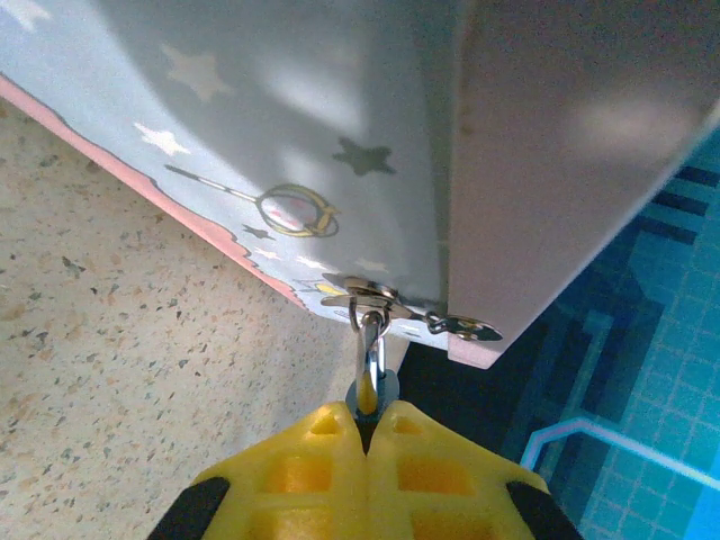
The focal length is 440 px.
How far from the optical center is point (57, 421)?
0.107m

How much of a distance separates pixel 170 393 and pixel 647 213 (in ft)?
2.237

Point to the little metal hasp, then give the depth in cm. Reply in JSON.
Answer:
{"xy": [371, 298], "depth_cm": 10.8}

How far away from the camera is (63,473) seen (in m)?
0.115

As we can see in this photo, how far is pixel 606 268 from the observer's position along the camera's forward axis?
625 millimetres

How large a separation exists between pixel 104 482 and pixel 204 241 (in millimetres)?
79

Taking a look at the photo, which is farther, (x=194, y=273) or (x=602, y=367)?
(x=602, y=367)

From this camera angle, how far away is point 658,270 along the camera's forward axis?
606 millimetres

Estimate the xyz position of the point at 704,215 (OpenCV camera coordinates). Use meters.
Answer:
(0.478, -0.075, 0.599)

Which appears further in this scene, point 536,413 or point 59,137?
point 536,413

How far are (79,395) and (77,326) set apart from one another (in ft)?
0.068

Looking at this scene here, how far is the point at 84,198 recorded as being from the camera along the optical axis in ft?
0.303

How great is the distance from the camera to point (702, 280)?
0.590 meters

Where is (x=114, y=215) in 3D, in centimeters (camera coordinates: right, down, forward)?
(-5.7, -1.3, 10.1)

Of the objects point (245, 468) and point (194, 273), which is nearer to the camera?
point (245, 468)

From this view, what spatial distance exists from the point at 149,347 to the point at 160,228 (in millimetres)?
37

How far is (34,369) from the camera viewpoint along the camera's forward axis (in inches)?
3.79

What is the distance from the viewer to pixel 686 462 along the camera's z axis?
1.856ft
